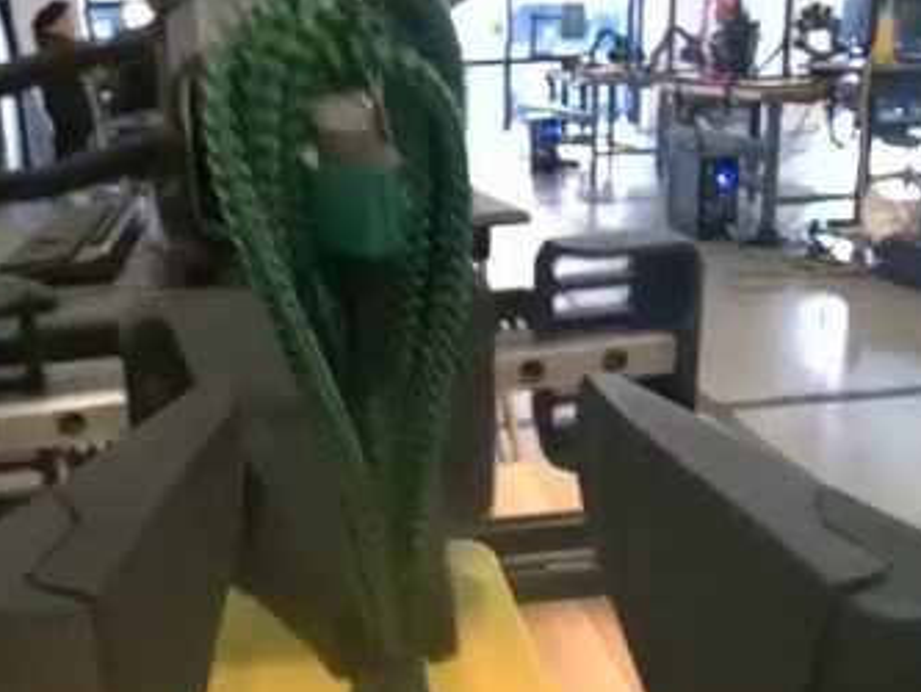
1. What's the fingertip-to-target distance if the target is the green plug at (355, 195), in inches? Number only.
1.1
